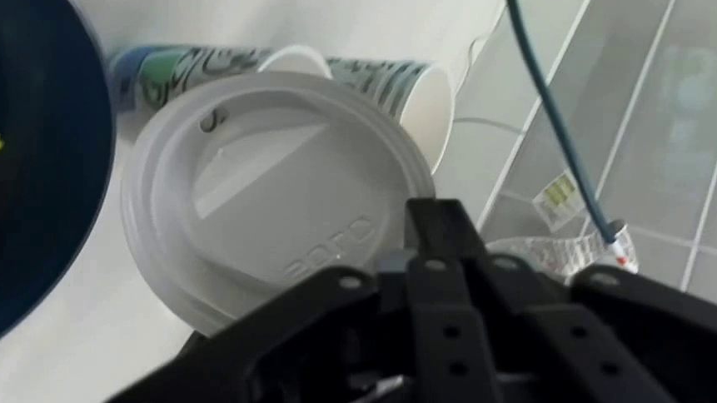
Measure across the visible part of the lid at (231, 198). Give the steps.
Physical span ≈ 8.6 cm
Edges: (127, 243), (401, 126)
Apparent span = sqrt((401 - 127)^2 + (243 - 126)^2) = 298 px
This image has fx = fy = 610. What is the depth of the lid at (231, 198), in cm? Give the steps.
Distance from the camera = focal length * physical span / apparent span = 610 * 8.6 / 298 = 17.6 cm
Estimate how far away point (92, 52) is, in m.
0.258
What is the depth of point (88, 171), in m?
0.284
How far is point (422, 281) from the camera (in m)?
0.122
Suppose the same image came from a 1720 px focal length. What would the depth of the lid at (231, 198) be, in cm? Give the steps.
Distance from the camera = focal length * physical span / apparent span = 1720 * 8.6 / 298 = 49.6 cm
